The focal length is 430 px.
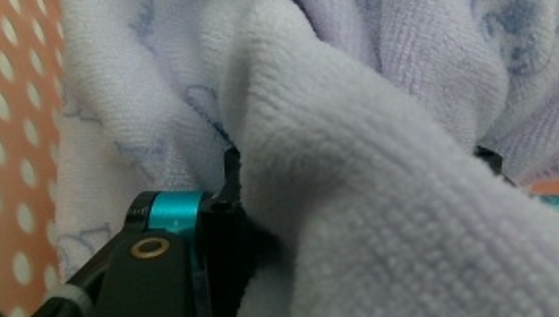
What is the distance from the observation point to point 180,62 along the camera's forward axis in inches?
4.24

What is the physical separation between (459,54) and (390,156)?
44 mm

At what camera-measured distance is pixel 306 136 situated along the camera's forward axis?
72mm

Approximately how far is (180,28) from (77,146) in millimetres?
42

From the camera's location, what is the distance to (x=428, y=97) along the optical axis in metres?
0.10

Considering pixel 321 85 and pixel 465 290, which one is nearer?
pixel 465 290

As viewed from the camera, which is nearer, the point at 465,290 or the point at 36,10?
the point at 465,290

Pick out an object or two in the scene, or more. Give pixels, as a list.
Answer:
- towel [372,65]

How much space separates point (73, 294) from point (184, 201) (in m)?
0.03

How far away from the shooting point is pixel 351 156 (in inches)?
2.68

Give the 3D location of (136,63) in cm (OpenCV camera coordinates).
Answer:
(-3.5, -2.3, 10.8)

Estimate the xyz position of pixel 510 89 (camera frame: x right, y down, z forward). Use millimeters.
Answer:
(57, -17, 100)

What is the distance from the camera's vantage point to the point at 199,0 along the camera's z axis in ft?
0.34

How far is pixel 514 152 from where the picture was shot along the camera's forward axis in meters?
0.10

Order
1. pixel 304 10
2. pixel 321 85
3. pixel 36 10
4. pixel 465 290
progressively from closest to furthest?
pixel 465 290 → pixel 321 85 → pixel 304 10 → pixel 36 10

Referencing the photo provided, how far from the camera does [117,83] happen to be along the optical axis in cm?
10.7

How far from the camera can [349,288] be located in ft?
0.20

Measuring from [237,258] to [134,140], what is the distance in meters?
0.04
